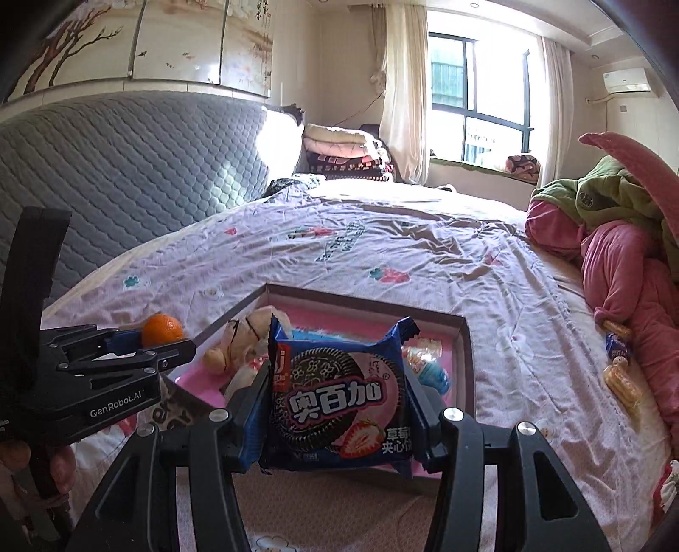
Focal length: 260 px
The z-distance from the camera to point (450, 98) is 2.355 m.
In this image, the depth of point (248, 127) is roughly 1.071 m.
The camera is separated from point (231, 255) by 0.537 m.
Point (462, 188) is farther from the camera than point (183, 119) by 1.654 m.
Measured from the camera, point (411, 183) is 2.252 m away.
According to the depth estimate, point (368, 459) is 0.077 m from the camera.
